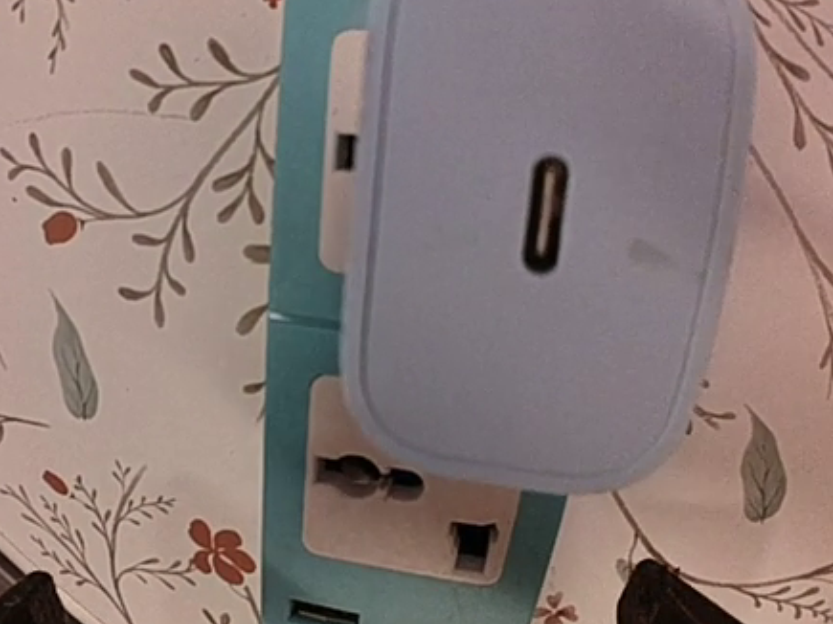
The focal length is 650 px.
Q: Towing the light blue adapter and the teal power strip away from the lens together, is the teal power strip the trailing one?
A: no
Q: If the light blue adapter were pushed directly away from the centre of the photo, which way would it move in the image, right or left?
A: right
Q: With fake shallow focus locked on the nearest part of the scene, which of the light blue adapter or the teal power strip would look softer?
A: the teal power strip
